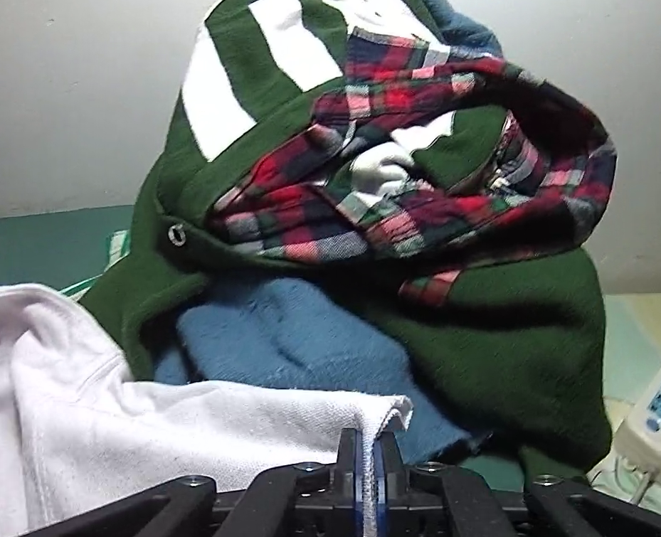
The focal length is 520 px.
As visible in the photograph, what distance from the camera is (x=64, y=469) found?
0.17 metres

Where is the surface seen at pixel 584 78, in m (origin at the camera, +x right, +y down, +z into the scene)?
(0.253, -0.198, 0.469)

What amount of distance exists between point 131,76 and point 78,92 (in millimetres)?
52

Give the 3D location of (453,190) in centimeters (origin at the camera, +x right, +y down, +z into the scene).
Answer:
(6.2, -4.1, 26.4)

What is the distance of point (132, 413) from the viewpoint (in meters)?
0.18

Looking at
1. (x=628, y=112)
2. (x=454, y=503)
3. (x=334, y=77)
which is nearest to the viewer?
(x=454, y=503)

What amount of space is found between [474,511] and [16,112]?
1.633 ft

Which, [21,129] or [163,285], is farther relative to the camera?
[21,129]

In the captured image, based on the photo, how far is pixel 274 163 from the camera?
0.867 feet

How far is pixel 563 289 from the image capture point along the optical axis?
0.24 meters

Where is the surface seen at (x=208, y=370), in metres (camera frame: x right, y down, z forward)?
(-0.054, 0.044, 0.225)

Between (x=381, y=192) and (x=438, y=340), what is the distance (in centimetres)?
8.0

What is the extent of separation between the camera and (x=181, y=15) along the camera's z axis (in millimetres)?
398

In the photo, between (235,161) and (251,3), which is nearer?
(235,161)

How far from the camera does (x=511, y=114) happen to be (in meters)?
0.28

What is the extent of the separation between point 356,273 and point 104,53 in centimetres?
31.7

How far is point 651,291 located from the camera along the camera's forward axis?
0.64 m

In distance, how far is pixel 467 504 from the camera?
7.8cm

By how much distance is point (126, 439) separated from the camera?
165 mm

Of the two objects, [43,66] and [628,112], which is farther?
[628,112]

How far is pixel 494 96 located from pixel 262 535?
0.907 feet

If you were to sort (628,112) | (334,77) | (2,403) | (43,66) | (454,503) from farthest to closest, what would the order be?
(628,112) → (43,66) → (334,77) → (2,403) → (454,503)

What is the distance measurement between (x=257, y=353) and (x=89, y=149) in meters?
0.33
